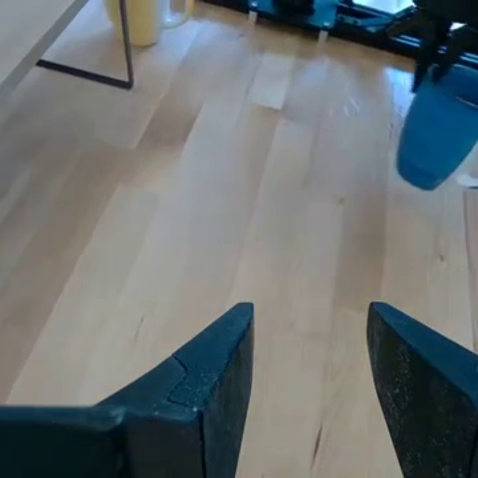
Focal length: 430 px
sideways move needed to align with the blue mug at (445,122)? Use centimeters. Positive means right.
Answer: 16.0
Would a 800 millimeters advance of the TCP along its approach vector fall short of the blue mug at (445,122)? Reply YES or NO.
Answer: NO
